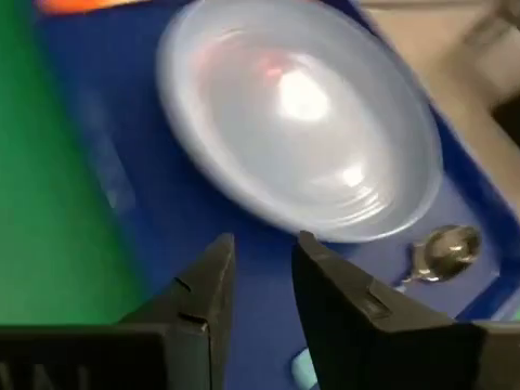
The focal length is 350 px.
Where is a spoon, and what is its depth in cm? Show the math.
Pixel: (445, 254)
Edge pixels: (426, 237), (447, 280)
Apparent span = √((447 − 426)² + (280 − 237)²) = 48 px
True span ≈ 3.7 cm
Distance = focal length × true span ÷ apparent span = 350 × 3.7 ÷ 48 = 27.0 cm
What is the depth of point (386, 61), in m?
0.330
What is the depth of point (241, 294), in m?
0.225
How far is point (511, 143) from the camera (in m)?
2.156
